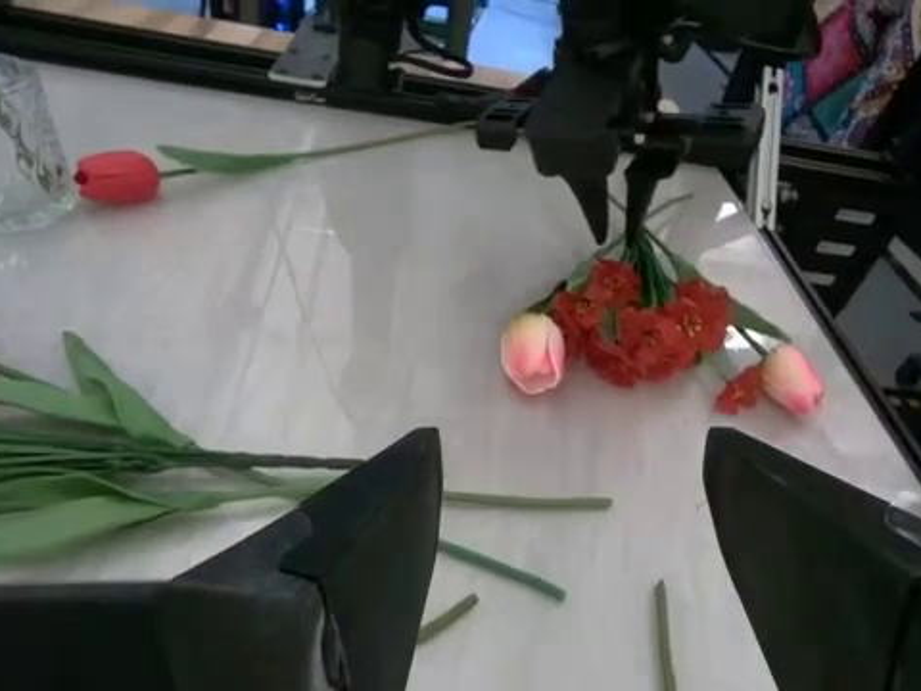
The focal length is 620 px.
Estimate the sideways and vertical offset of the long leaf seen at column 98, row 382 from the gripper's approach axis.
Aligning the claw with the long leaf seen at column 98, row 382 in the gripper's own frame takes 20.5 centimeters left and 5.6 centimeters down.
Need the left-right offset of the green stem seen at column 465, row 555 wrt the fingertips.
The left-right offset of the green stem seen at column 465, row 555 with respect to the end effector is 3.3 centimeters left.
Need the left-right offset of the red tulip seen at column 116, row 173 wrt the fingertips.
The left-right offset of the red tulip seen at column 116, row 173 with respect to the end effector is 26.6 centimeters left.
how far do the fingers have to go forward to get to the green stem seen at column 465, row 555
The forward distance from the fingertips along the approach axis to the green stem seen at column 465, row 555 is 12.7 centimeters.
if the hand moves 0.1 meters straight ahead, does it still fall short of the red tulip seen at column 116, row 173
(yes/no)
Yes
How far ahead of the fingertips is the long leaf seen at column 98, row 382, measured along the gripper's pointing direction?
The axial distance from the jaws to the long leaf seen at column 98, row 382 is 16.7 centimeters.
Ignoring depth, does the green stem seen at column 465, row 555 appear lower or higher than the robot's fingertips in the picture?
The green stem seen at column 465, row 555 is lower in the picture.
